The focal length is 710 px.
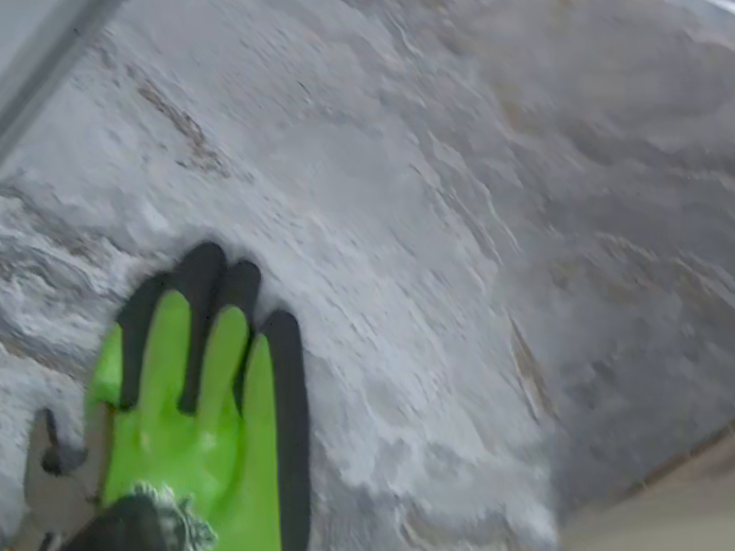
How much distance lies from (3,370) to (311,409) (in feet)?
0.449

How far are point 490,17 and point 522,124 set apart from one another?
81 mm

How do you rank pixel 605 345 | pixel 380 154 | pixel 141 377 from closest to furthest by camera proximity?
1. pixel 141 377
2. pixel 605 345
3. pixel 380 154

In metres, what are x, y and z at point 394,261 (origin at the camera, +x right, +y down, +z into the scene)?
(0.017, -0.010, 0.404)

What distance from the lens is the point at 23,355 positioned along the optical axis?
37.7 centimetres

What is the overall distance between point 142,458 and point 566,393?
205mm

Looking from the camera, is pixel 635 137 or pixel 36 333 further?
pixel 635 137

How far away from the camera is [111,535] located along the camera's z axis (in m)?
0.101

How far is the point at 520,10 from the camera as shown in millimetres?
468

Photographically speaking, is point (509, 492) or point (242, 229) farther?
point (242, 229)

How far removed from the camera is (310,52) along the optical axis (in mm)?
442

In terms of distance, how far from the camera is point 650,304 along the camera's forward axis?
1.340ft

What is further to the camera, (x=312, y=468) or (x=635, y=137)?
(x=635, y=137)

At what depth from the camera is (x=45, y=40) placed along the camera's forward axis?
450mm

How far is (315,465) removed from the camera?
37.0 centimetres

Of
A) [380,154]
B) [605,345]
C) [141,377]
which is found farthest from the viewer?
[380,154]

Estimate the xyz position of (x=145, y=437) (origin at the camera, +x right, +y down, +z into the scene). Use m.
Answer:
(-0.092, 0.062, 0.355)

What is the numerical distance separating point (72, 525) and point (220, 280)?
0.356ft

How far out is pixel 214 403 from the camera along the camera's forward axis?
355 mm

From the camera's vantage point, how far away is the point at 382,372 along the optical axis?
1.263 feet

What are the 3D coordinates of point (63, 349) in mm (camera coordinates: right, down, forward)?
(-136, 27, 379)

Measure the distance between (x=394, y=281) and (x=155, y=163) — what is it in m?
0.141

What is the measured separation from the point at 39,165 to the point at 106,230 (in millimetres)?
49
